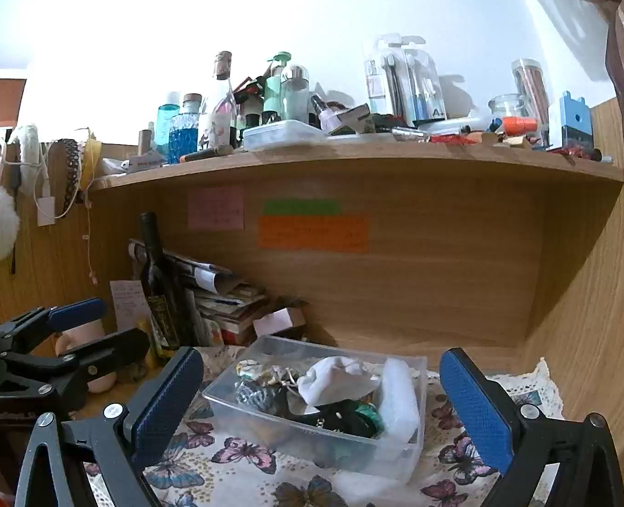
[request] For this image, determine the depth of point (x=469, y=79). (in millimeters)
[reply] 372 mm
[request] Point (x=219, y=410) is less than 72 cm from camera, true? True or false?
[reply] True
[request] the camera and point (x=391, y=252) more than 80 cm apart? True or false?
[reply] False
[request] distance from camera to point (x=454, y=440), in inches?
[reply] 10.4 in
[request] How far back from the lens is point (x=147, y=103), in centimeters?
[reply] 60.6 cm
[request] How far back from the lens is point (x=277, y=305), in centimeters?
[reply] 48.9 cm
